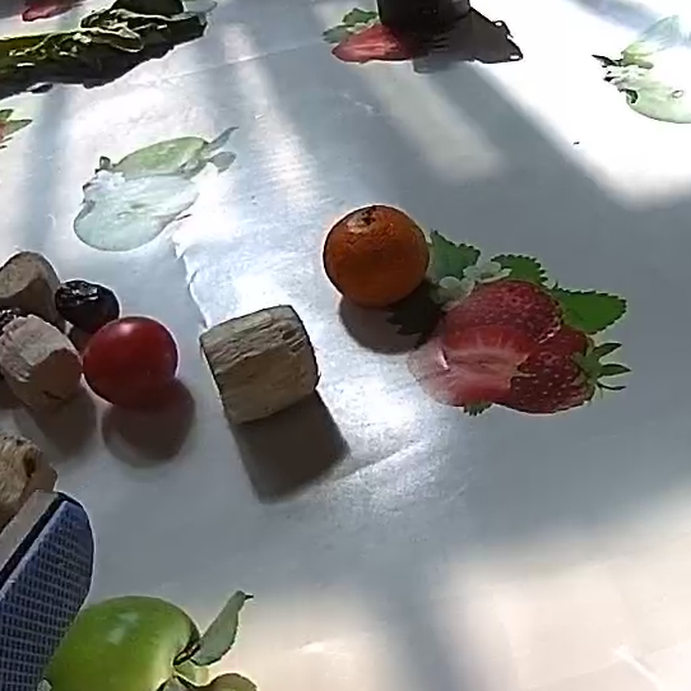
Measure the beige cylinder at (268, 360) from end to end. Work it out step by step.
True size ~ 2.9 cm
Endpoints: (215, 381), (313, 344)
Size in the image = sqrt((313 - 215)**2 + (381 - 344)**2) = 105 px
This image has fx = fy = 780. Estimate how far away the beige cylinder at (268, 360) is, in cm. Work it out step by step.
Depth = focal length * true size / size in the image = 780 * 2.9 / 105 = 21.5 cm
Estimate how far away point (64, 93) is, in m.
0.444
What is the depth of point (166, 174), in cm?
35.0
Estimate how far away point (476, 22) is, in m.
0.437
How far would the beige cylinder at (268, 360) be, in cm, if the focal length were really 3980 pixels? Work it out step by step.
Depth = focal length * true size / size in the image = 3980 * 2.9 / 105 = 109.9 cm
